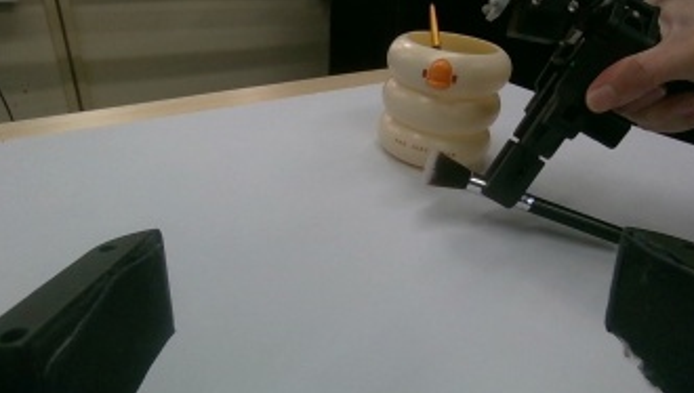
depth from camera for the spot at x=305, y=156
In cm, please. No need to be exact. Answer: 39
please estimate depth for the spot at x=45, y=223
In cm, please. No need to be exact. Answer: 28
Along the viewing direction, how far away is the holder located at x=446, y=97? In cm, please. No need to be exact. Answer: 36
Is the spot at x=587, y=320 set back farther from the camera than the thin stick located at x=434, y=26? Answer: Nope
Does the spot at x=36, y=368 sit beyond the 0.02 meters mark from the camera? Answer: Yep
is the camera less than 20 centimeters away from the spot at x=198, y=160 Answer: Nope
